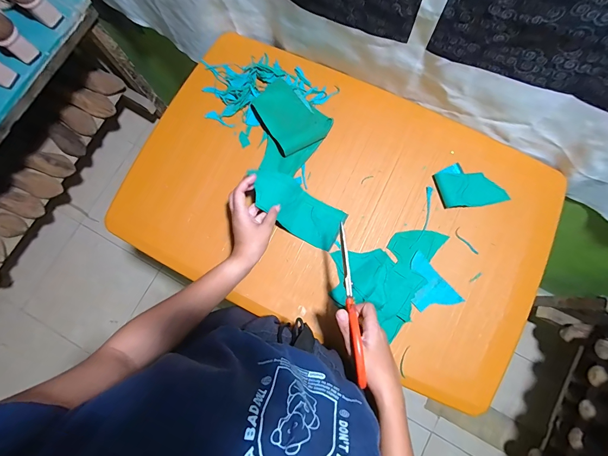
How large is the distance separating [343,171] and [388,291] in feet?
0.767

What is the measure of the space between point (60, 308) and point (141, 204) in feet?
3.175

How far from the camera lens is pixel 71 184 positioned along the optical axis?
127.7cm

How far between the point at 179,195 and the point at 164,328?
27.3 centimetres

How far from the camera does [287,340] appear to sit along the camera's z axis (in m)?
0.401

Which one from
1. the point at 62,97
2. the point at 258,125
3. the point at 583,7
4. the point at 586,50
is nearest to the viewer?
the point at 583,7

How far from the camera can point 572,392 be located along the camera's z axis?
2.974ft

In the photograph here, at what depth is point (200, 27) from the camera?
2.043 ft

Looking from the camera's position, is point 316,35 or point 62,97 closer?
point 316,35

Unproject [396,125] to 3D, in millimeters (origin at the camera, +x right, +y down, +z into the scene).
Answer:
(177, -197, 610)

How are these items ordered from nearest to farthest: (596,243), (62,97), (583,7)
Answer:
(583,7) < (596,243) < (62,97)

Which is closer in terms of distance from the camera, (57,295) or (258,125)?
(258,125)

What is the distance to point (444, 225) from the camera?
1.872 ft

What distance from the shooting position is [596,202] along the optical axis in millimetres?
607

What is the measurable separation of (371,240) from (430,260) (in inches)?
4.38

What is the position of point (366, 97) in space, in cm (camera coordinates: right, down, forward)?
(12.3, -25.7, 62.5)

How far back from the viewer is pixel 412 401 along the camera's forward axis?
115.0cm

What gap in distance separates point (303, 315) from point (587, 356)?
0.926 metres

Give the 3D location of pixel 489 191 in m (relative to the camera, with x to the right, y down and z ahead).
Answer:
(0.336, -0.066, 0.573)

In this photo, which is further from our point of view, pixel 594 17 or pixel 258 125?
pixel 258 125

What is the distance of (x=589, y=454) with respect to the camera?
0.738 meters

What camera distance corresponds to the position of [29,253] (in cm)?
121.1

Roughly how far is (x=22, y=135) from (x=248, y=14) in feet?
3.190
